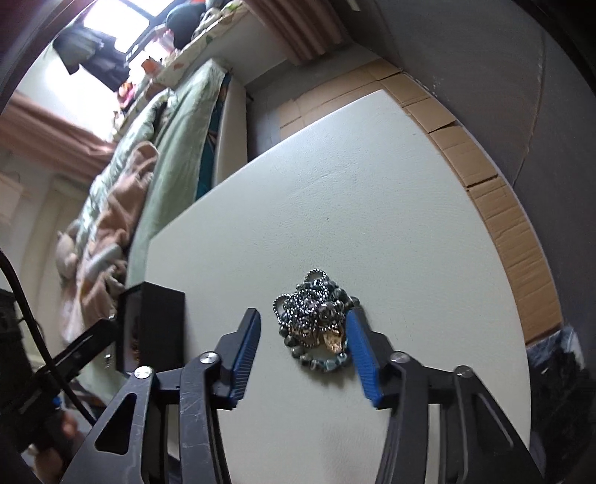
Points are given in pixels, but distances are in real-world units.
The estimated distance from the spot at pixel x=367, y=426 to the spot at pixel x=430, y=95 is 101.2 cm.
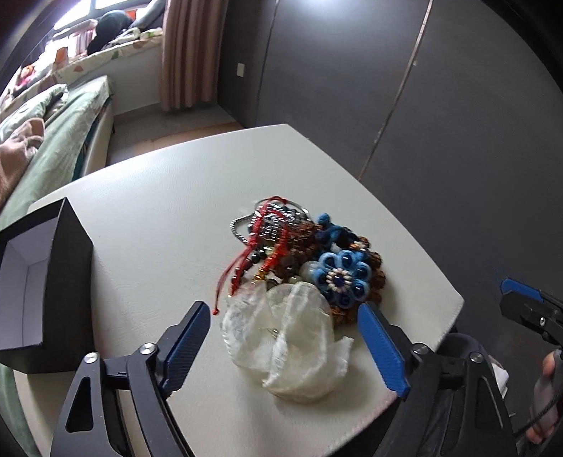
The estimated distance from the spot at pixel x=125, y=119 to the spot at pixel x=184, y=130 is 58.9 cm.
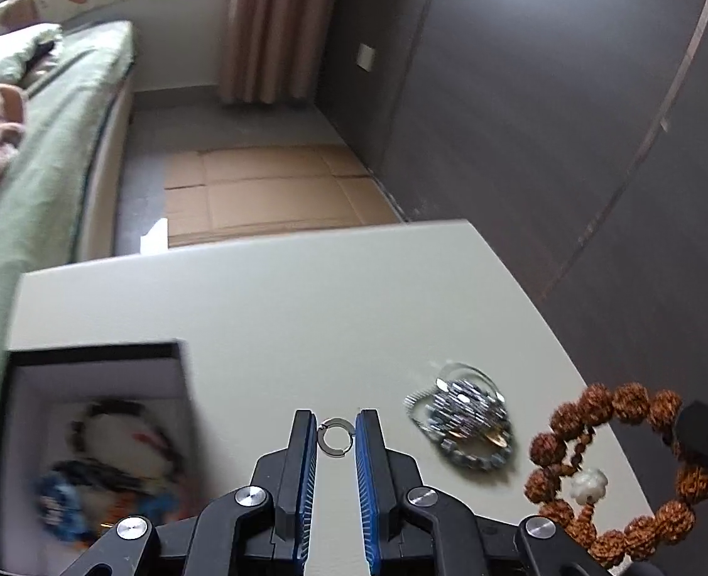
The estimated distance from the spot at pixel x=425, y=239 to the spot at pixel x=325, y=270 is 11.1 cm.
